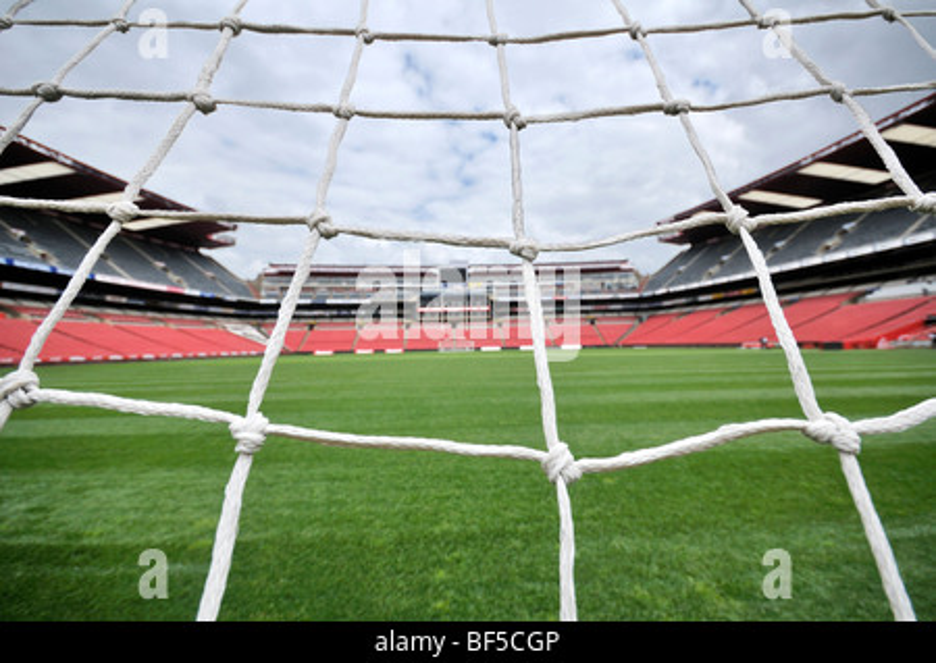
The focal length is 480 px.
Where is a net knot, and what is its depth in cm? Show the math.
Pixel: (835, 433)
Opposite edges: (810, 422), (860, 443)
Size in the image = √((860 - 810)² + (443 - 422)²) = 54 px
Physical size ≈ 1.8 cm
Distance = focal length × physical size / size in the image = 480 × 1.8 / 54 = 16.0 cm
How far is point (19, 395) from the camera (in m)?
0.17
